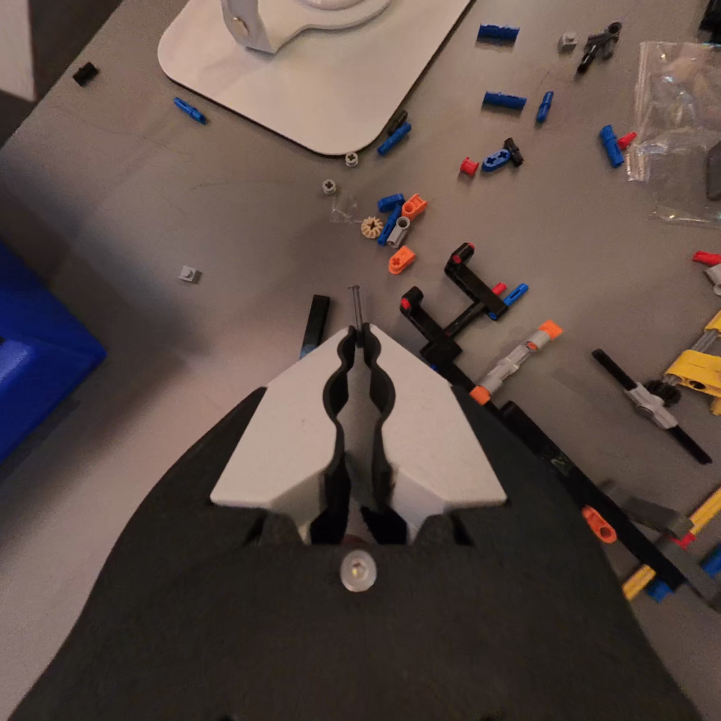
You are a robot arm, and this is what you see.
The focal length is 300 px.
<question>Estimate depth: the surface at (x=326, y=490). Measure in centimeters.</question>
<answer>7.1 cm</answer>
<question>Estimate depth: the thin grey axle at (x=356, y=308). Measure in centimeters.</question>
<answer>16.4 cm</answer>
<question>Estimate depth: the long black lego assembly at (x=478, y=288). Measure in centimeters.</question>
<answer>15.7 cm</answer>
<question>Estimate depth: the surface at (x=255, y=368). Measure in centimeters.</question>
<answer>16.6 cm</answer>
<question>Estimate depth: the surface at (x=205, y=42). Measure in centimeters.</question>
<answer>20.0 cm</answer>
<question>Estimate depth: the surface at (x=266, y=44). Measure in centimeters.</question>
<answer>18.6 cm</answer>
